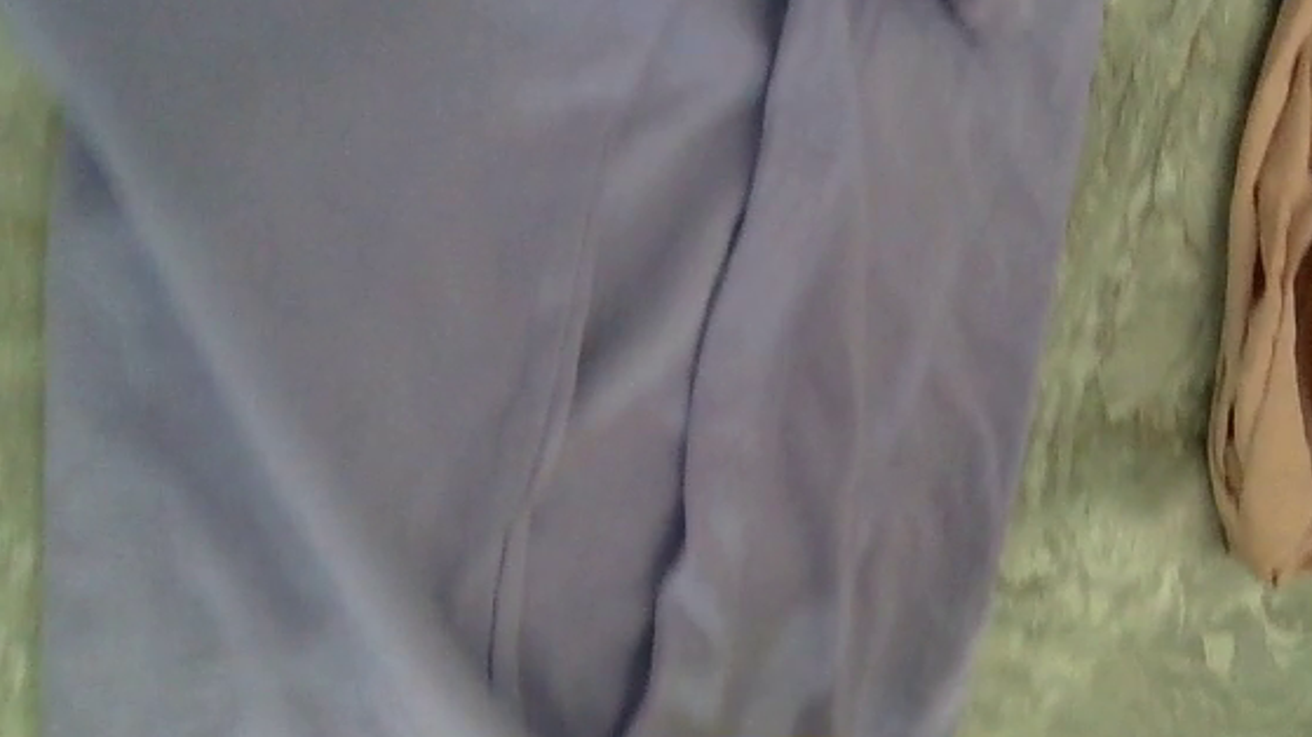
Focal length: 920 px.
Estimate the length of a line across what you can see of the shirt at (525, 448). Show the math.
Physical size ≈ 24.6 cm
Edges: (48, 448), (1022, 448)
Apparent size = 1022 − 48 = 974 px
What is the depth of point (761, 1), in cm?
20.6
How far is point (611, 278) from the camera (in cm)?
20.0
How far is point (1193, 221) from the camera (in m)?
0.324
